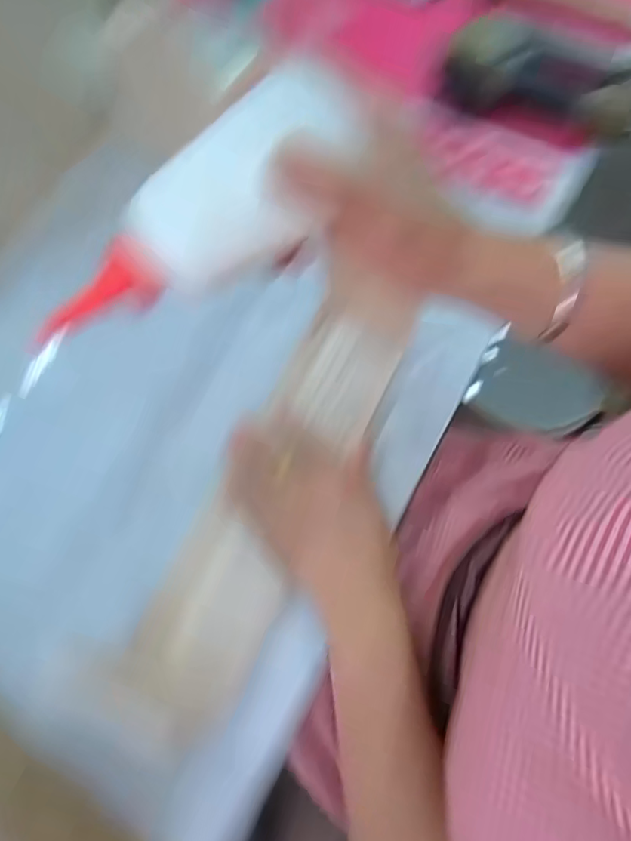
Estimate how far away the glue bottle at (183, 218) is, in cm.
22.7
